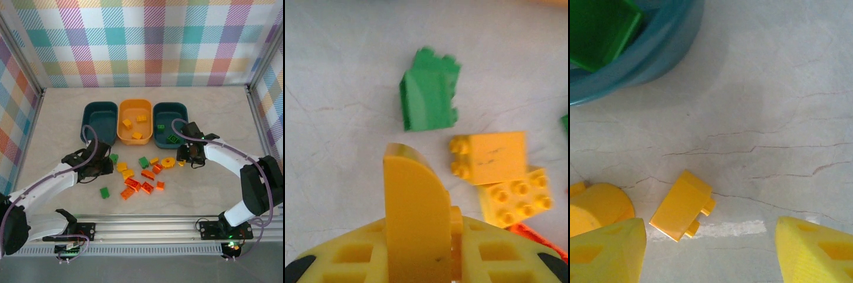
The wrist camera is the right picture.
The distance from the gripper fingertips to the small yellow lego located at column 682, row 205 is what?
About 0.029 meters.
